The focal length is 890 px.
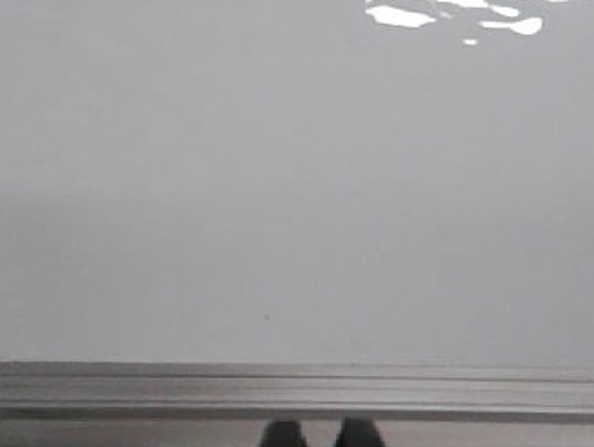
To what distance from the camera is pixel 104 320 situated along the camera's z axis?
0.185 meters

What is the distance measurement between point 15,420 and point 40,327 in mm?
21

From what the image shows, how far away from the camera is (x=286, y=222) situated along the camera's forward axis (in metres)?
0.187

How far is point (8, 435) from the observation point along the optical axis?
0.561ft

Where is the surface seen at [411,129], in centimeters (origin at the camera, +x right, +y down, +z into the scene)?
(2.4, -2.0, 18.9)

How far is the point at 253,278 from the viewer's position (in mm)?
185

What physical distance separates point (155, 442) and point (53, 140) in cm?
6.7

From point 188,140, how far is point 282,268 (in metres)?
0.034

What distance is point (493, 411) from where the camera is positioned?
0.178 metres

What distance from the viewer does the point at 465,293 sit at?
0.602 feet

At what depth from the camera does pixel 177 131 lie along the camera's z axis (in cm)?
19.0

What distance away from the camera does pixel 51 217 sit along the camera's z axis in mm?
188

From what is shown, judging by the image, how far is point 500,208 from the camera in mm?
186

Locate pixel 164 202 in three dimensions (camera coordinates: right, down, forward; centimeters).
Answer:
(-2.8, -0.4, 18.8)

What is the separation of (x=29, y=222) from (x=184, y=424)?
54 millimetres

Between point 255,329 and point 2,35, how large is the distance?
3.26 inches

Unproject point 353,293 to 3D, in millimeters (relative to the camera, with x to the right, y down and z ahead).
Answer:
(12, 14, 184)

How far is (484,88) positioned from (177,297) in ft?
0.257
